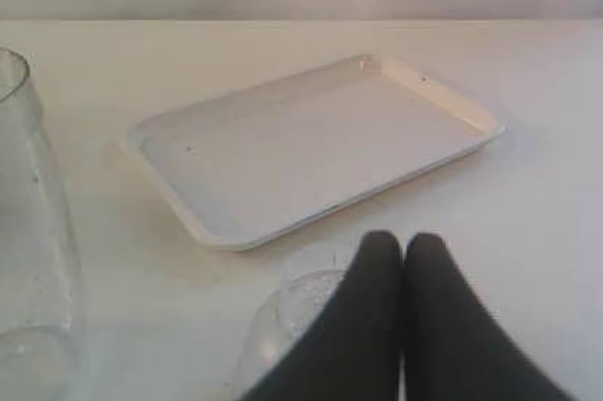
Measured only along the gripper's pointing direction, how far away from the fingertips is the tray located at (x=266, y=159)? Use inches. 14.3 in
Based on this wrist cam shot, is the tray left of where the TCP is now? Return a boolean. True
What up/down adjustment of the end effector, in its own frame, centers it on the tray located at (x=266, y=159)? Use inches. Down: 5.2 in
